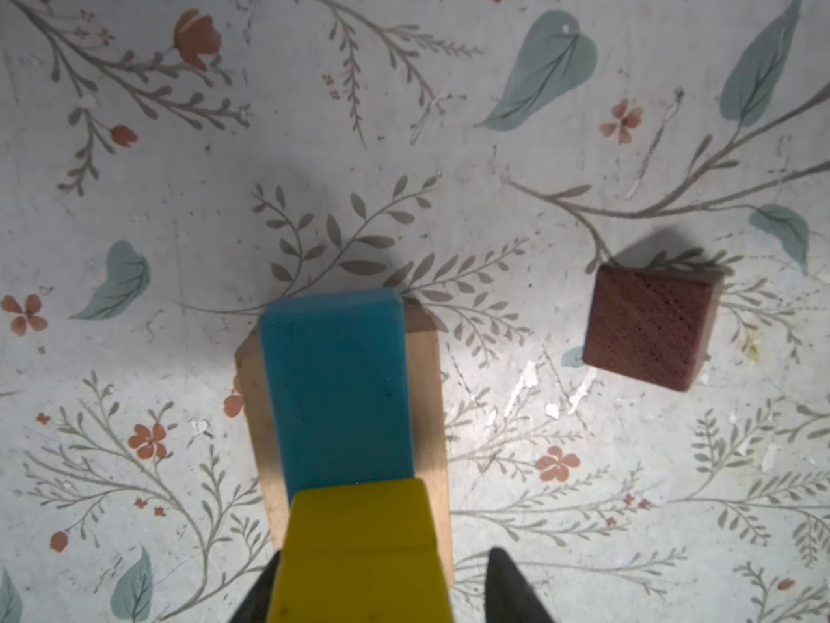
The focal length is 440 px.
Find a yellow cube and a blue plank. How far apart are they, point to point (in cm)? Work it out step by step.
Yellow cube: at (357, 611), depth ≈ 6.8 cm
Blue plank: at (337, 381), depth ≈ 9.2 cm
Difference across the image ≈ 3.1 cm
Depth difference = 9.2 - 6.8 = 2.4 cm
Distance = √(difference across the image² + depth difference²) = √(3.1² + 2.4²) = 3.9 cm
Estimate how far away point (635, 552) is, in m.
0.163
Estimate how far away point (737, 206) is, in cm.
13.0
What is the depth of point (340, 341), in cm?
8.9
